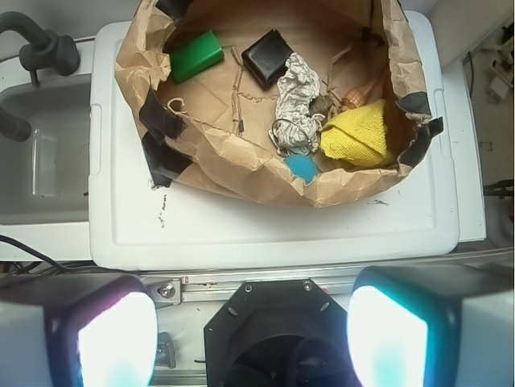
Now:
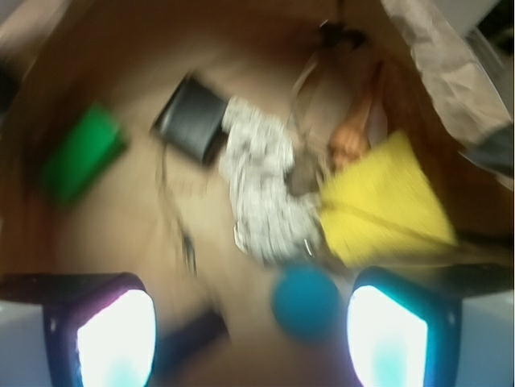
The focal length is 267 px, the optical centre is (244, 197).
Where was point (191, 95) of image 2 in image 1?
[271, 43]
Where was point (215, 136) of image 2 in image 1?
[276, 72]
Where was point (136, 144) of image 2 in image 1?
[227, 61]
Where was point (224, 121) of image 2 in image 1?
[286, 63]
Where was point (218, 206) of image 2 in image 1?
[264, 115]
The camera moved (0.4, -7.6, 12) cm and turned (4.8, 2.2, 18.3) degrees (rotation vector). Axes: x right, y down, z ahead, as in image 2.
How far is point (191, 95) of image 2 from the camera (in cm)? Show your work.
Same point in image 1: (271, 43)
Lens distortion: small
With the camera's turn undone = (271, 43) rotated by (-4.8, -2.2, -18.3) degrees = (216, 72)
Parallax in x = 216 - 191 = 25 px
Pixels from centre = 216 - 244 = -28 px
Depth = (focal length * move right - pixels from centre * move ahead) / parallax = (267 * 0.4 - (-28) * 12) / 25 = (106.8 - (-336)) / 25 = 442.8 / 25 = 17.7 cm
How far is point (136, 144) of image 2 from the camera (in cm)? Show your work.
Same point in image 1: (227, 61)
Lens distortion: small
With the camera's turn undone = (227, 61) rotated by (-4.8, -2.2, -18.3) degrees = (180, 100)
Parallax in x = 180 - 136 = 44 px
Pixels from centre = 180 - 244 = -64 px
Depth = (focal length * move right - pixels from centre * move ahead) / parallax = (267 * 0.4 - (-64) * 12) / 44 = (106.8 - (-768)) / 44 = 874.8 / 44 = 19.9 cm
